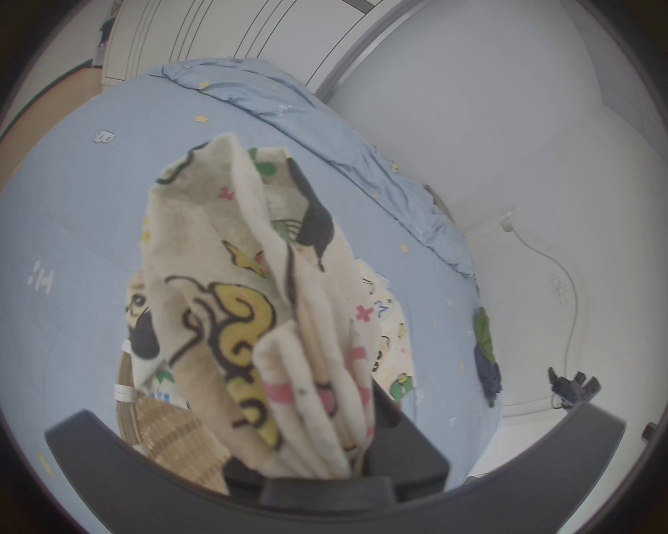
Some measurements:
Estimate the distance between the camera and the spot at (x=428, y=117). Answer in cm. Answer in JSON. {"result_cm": 103.6}
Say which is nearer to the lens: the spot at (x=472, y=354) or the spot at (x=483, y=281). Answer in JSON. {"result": "spot at (x=472, y=354)"}
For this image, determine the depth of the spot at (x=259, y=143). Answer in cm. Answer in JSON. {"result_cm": 33.4}
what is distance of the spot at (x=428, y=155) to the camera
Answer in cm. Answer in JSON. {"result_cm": 130.0}
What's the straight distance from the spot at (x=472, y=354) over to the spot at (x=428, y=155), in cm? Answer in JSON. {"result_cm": 152.7}
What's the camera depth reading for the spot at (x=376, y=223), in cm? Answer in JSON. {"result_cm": 48.5}
